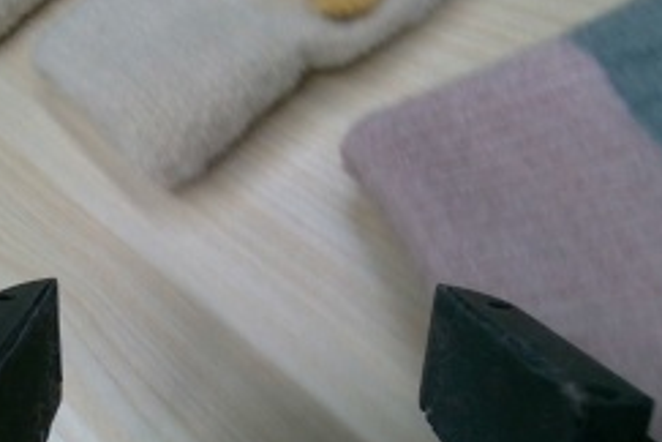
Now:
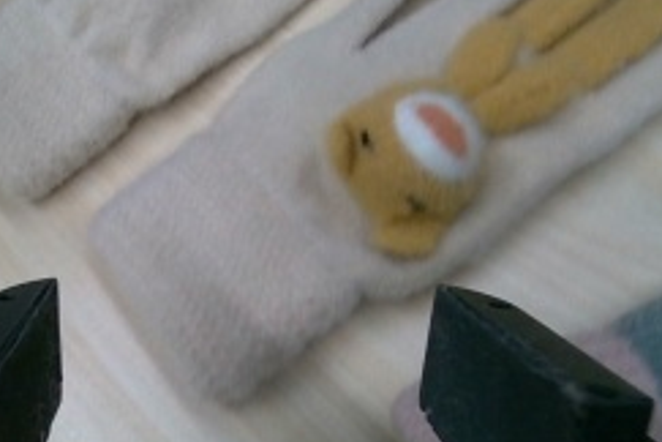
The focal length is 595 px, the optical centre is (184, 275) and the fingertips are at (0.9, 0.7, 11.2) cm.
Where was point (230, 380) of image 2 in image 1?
[178, 151]
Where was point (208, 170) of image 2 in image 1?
out of view
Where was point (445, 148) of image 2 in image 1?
out of view
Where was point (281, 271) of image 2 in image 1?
[224, 45]
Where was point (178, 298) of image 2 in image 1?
[120, 82]
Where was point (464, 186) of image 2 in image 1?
out of view
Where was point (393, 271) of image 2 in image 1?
[336, 31]
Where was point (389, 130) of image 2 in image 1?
out of view
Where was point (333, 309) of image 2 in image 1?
[278, 72]
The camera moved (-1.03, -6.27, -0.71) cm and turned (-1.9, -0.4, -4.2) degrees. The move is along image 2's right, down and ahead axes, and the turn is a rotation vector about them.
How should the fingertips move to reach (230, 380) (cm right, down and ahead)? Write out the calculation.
Match in image 1: (178, 151)
Lens distortion: small
With the camera's turn undone = (178, 151) rotated by (1.9, 0.4, 4.2) degrees = (192, 130)
Shift in y = 130 − 380 = -250 px
Pixels from centre = 130 − 275 = -145 px
Depth = (focal length × move down − pixels from centre × move ahead) ÷ shift = (595 × (-6.27) − (-145) × (-0.71)) ÷ (-250) = (-3730.65 − 102.95) ÷ (-250) = -3833.6 ÷ (-250) = 15.3 cm
Right of the camera = (x − centre x) × depth ÷ focal length = (230 − 184) × 15.3 ÷ 595 = 1.2 cm
Down from the camera = (y − centre y) × depth ÷ focal length = (380 − 275) × 15.3 ÷ 595 = 2.7 cm
Offset = (right, down, depth) − fingertips = (1.2, 2.7, 15.3) − (0.9, 0.7, 11.2) = (0.3, 2.0, 4.1) cm
Would the fingertips close on that exact spot? no
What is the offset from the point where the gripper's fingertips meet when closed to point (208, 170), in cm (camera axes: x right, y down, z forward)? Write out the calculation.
Match in image 1: out of view, so can't triangulate
Estimated depth ≈ 18.0 cm
Right of the camera = (x − centre x) × depth ÷ focal length = (208 − 184) × 18.0 ÷ 595 = 0.7 cm
Down from the camera = (y − centre y) × depth ÷ focal length = (170 − 275) × 18.0 ÷ 595 = -3.2 cm
Offset = (right, down, depth) − fingertips = (0.7, -3.2, 18.0) − (0.9, 0.7, 11.2) = (-0.2, -3.9, 6.8) cm
Would the fingertips close on that exact spot? no
